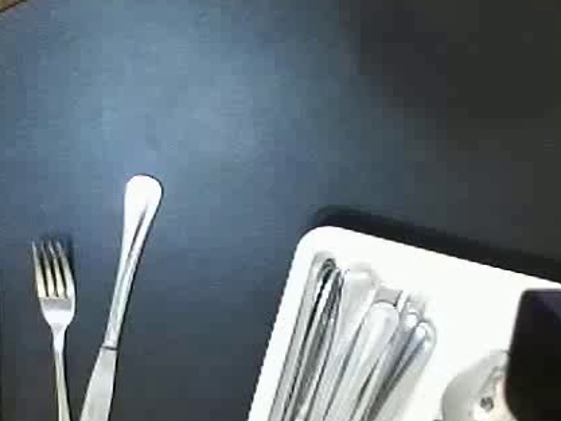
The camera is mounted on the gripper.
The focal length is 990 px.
[request] Give me the range from the camera to the spot at (304, 109). [cm] A rough figure will do. Tell me briefly.
[reply] Looking through the camera, the spot at (304, 109) is about 62 cm away.
[request] How far is the fork at pixel (57, 303) from where the picture was taken? [cm] A rough figure will do. Tell me briefly.
[reply] The fork at pixel (57, 303) is at a depth of 64 cm.
[request] If you measured straight from the spot at (96, 252) to the fork at pixel (57, 303) with a ruler, what would you get? [cm] A rough figure will do. Tell me briefly.
[reply] The straight-line distance between the spot at (96, 252) and the fork at pixel (57, 303) is 4 cm.
